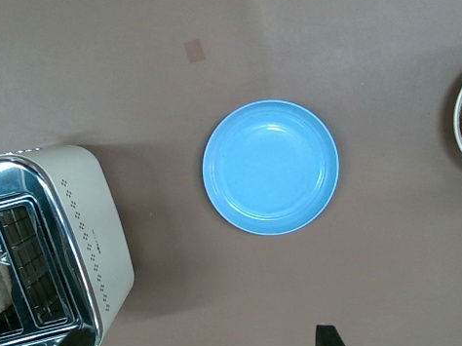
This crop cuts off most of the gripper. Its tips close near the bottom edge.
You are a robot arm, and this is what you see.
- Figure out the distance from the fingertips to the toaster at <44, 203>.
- Something like 29.8 centimeters.
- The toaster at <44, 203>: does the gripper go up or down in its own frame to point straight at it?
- It's up.
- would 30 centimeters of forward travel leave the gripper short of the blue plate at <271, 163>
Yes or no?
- Yes
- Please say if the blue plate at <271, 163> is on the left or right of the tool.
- Right, that's it.
